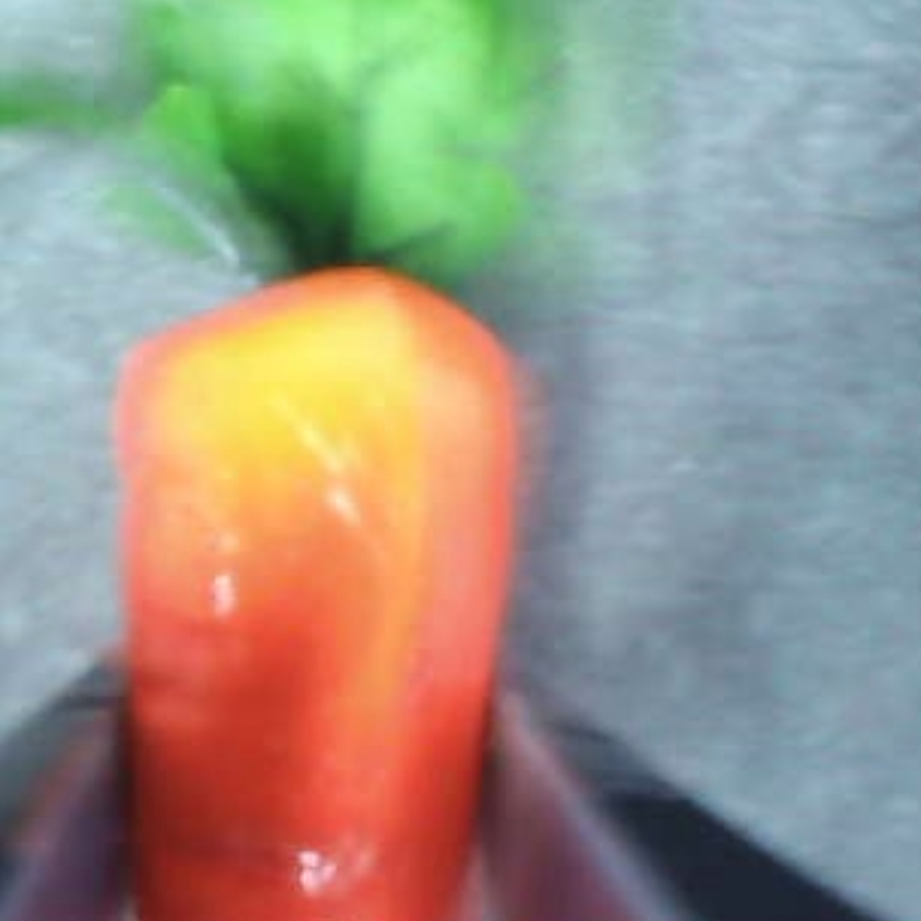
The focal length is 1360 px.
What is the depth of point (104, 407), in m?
0.16
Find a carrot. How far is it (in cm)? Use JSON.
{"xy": [310, 704], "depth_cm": 11.4}
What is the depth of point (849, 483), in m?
0.15
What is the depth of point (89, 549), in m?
0.15
